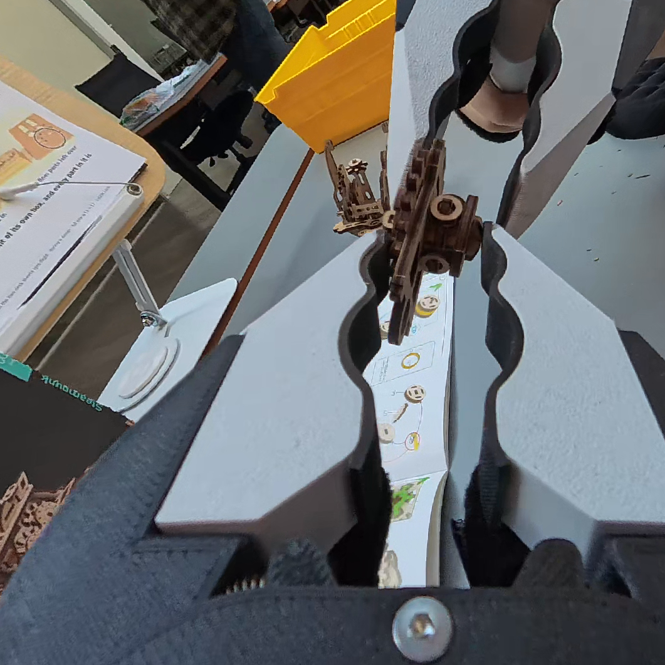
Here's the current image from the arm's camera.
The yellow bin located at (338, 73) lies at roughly 559 millimeters from the camera.
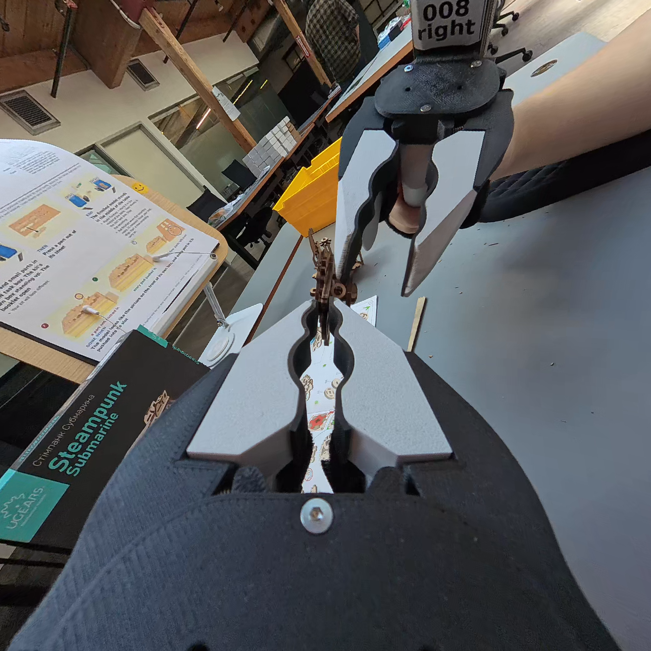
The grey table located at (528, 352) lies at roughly 202 millimeters from the camera.
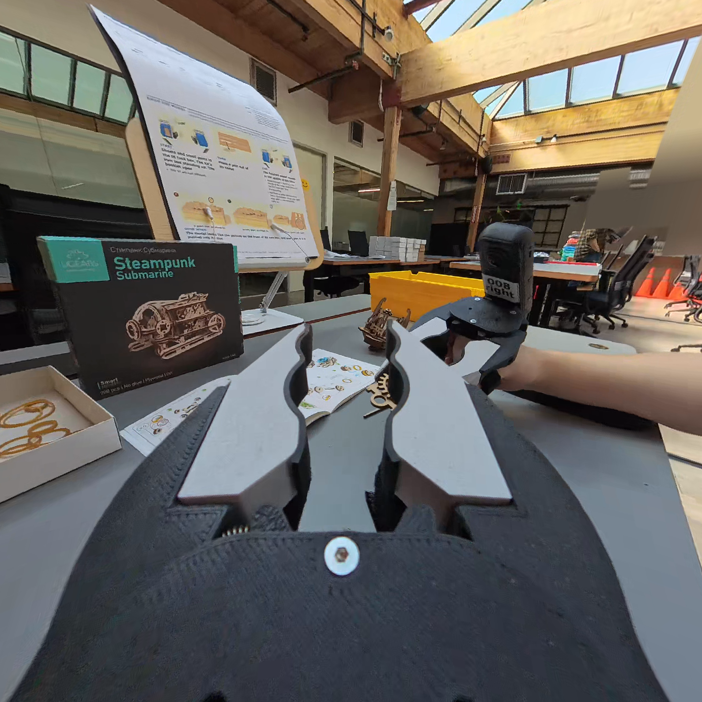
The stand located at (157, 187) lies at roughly 445 millimeters from the camera.
